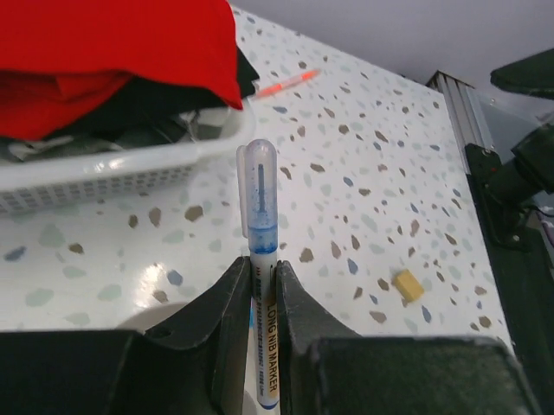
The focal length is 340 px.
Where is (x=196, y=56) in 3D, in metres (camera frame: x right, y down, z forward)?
(-0.059, -0.104, 0.228)

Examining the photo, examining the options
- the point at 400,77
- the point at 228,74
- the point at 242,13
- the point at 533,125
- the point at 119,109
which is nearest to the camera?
the point at 119,109

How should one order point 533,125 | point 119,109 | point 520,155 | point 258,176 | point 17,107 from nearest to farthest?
point 258,176, point 17,107, point 119,109, point 520,155, point 533,125

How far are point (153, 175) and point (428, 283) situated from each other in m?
0.336

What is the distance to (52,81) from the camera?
0.190m

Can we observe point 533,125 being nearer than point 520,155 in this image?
No

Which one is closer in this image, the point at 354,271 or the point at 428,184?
the point at 354,271

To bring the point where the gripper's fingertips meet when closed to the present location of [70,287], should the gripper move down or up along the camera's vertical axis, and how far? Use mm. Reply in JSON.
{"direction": "down", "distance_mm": 39}

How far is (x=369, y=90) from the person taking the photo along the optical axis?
0.578 metres

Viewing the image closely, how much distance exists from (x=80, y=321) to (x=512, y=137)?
2.589 ft

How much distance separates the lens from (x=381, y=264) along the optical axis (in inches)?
15.73

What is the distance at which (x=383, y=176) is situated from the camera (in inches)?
18.84

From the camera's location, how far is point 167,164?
0.246 m

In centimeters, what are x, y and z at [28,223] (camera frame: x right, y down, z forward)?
(-21.7, 1.1, 28.6)

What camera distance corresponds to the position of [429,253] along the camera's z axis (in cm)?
43.6

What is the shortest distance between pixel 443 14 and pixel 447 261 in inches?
17.94

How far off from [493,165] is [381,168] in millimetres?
245

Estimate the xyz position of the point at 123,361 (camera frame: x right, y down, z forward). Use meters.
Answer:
(-0.016, 0.015, 0.033)

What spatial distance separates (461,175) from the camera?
0.548 m

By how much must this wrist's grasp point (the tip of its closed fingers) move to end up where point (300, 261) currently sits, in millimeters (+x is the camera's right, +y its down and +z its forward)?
(28, 31, 214)

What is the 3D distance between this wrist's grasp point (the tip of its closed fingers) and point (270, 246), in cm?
1.9

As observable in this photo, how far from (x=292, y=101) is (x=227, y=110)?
0.733 feet

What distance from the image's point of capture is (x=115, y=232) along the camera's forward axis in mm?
309

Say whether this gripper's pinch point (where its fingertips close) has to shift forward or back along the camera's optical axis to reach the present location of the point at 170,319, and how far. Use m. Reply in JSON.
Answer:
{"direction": "back", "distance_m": 0.065}

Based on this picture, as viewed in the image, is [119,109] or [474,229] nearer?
[119,109]

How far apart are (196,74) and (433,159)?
0.439m

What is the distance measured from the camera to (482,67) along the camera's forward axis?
67.7cm
